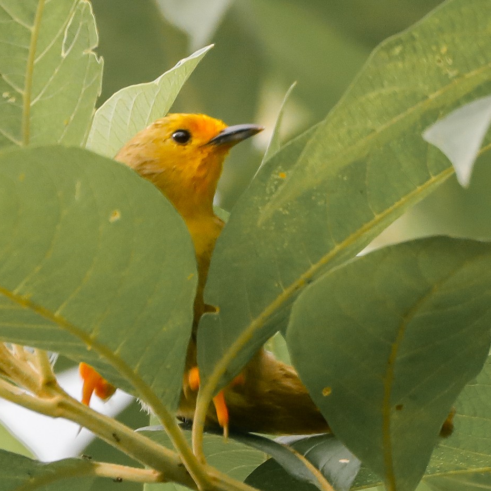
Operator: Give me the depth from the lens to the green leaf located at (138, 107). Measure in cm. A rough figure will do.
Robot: 32 cm, roughly.
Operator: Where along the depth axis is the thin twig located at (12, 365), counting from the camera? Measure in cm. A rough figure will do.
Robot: 28 cm, roughly.
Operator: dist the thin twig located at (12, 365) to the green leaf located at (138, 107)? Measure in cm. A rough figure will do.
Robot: Close to 8 cm.
